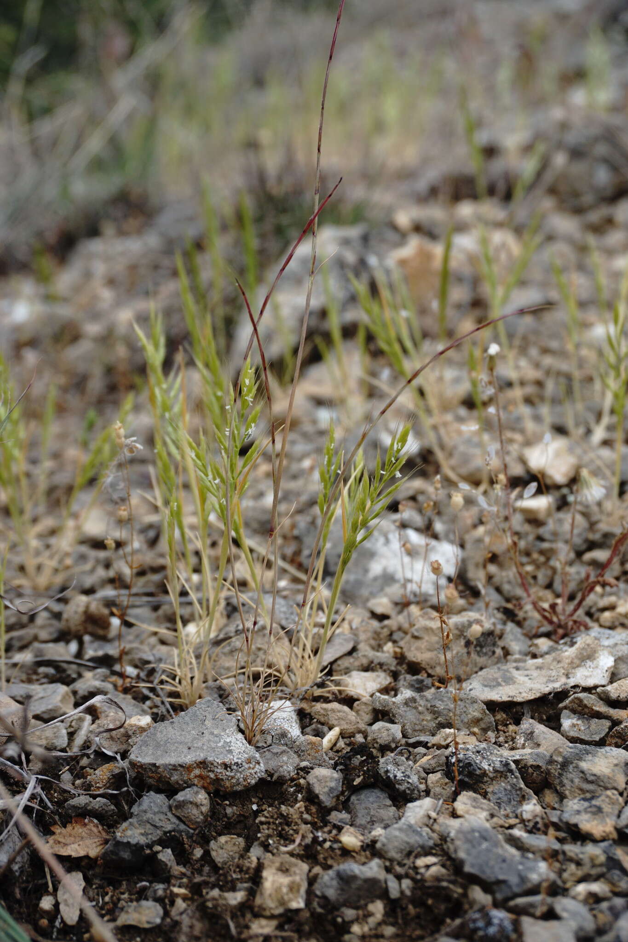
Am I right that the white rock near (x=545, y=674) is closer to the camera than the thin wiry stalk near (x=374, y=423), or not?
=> no
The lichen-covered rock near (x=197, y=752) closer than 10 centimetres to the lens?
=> no
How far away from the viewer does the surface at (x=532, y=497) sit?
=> 41.4 centimetres
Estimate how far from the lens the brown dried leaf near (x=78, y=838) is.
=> 27.9 centimetres
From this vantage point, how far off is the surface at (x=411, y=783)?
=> 28.3 centimetres
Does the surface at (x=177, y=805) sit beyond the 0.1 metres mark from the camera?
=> yes
